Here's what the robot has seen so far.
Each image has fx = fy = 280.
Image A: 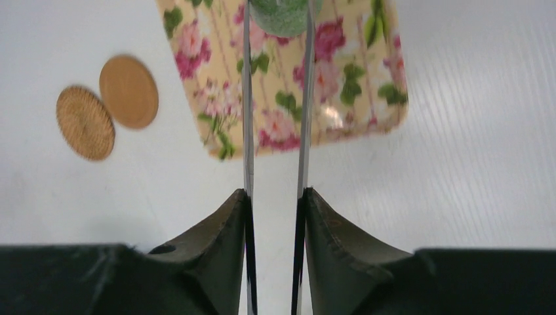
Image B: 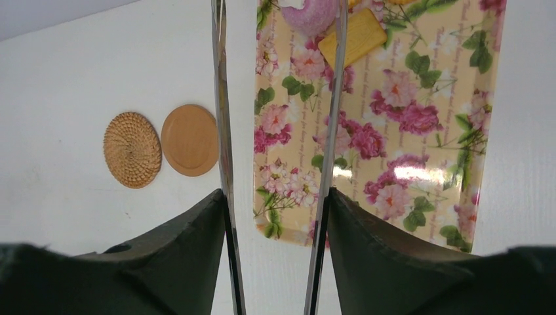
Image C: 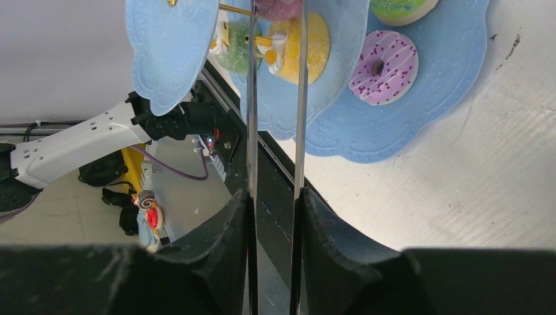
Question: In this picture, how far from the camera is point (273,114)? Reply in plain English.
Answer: About 26.2 cm.

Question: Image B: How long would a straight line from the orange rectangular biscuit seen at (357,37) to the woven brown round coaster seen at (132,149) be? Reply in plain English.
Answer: I'd say 32.5 cm.

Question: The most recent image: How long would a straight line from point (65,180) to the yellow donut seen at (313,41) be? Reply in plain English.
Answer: Somewhere around 315.3 cm.

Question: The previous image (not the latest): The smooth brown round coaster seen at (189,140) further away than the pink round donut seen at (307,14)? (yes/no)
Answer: Yes.

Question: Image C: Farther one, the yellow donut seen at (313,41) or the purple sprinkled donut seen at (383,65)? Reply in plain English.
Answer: The purple sprinkled donut is deeper.

